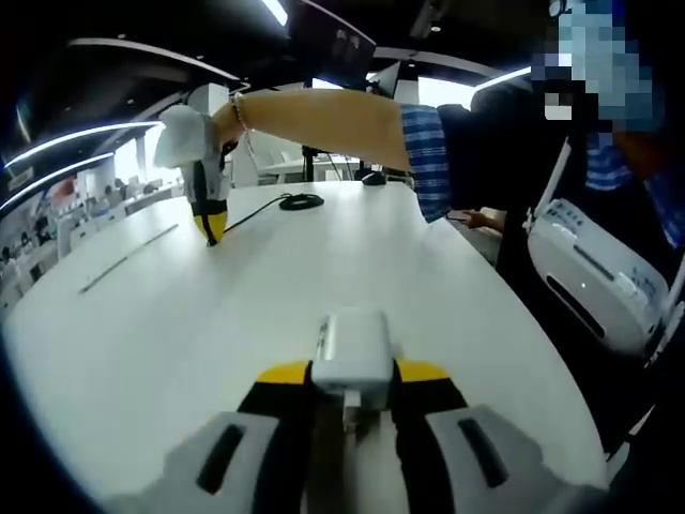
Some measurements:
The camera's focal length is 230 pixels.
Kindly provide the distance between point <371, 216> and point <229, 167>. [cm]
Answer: Best guess: 359.6 centimeters.
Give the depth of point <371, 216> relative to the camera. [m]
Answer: Close to 0.388 meters.
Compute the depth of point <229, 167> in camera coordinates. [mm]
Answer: Approximately 3085 millimeters.
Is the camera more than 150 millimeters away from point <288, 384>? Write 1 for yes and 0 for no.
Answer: 0
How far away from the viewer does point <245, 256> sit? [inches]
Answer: 10.3 inches or so.
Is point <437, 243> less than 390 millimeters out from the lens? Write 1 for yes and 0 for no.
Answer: 1
